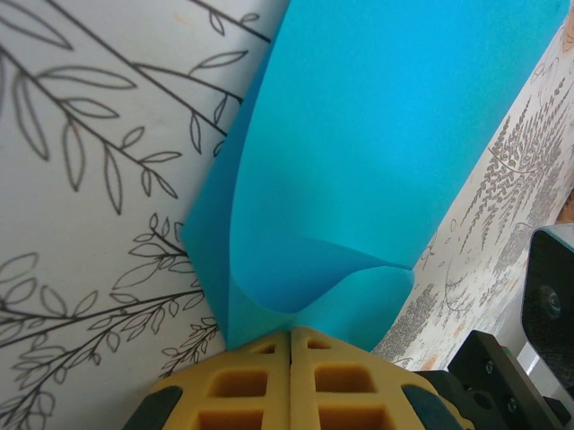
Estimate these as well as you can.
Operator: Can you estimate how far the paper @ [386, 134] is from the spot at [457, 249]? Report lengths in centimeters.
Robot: Going straight from the spot at [457, 249] to the paper @ [386, 134] covers 11.6 cm.
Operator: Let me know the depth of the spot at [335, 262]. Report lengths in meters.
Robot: The spot at [335, 262] sits 0.092 m from the camera.
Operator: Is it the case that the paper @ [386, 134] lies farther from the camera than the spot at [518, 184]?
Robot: No.
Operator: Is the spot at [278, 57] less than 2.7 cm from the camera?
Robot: No.
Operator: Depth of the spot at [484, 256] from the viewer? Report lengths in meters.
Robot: The spot at [484, 256] lies at roughly 0.226 m from the camera.
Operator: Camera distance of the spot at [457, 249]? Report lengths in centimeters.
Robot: The range from the camera to the spot at [457, 249] is 17.4 cm.
